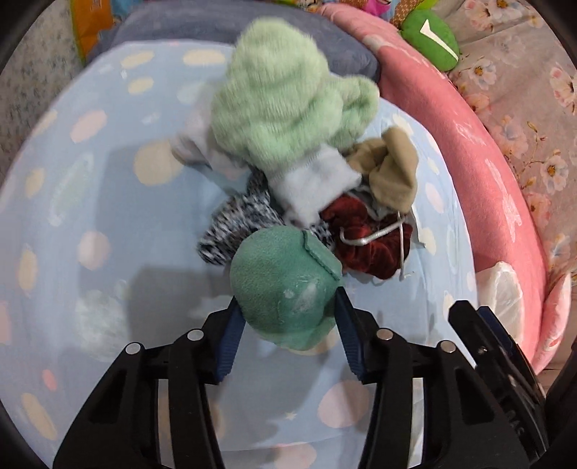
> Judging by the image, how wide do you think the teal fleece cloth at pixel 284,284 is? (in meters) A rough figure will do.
About 0.05 m.
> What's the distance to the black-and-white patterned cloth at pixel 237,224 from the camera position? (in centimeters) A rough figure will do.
About 14 cm.
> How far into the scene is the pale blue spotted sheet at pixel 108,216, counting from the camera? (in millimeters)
About 129 mm.
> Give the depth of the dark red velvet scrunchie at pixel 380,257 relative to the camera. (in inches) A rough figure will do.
About 6 in.
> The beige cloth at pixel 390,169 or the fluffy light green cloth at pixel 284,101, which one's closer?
The fluffy light green cloth.
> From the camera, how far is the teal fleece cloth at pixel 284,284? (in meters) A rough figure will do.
About 0.10 m.
